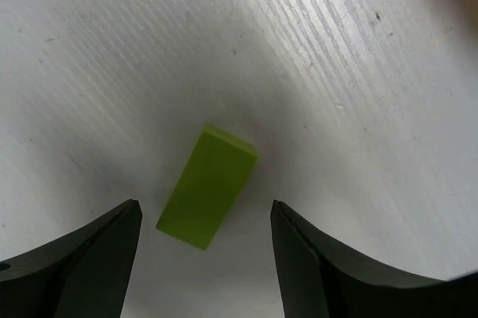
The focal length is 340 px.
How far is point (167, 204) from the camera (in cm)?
14.2
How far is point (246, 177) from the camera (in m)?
0.14
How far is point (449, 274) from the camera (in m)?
0.16
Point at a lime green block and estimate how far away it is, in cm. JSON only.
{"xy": [222, 161], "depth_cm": 13.3}
